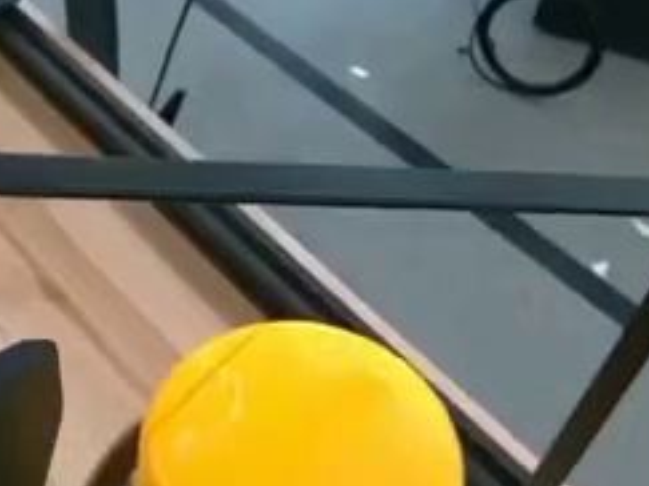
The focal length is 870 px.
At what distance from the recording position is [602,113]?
1.99 metres

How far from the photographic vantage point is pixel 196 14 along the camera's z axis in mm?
2052

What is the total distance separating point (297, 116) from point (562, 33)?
765 mm

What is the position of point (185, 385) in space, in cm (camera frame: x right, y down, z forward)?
(-2.0, 2.1, 12.6)

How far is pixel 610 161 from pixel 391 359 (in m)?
1.84

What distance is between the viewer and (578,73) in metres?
2.04

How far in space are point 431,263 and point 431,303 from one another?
9.6 centimetres

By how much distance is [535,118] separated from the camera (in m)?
1.94

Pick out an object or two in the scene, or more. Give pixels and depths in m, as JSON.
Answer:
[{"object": "yellow cap", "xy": [300, 473], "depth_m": 0.119}]

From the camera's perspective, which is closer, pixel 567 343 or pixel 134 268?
pixel 134 268

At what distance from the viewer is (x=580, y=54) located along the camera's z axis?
83.71 inches

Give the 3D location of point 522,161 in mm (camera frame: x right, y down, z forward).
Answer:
(411, -171, 1820)

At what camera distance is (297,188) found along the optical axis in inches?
6.38

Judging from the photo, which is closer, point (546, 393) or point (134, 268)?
point (134, 268)

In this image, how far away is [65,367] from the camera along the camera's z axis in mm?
336

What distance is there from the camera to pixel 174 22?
2011mm

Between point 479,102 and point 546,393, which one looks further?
point 479,102
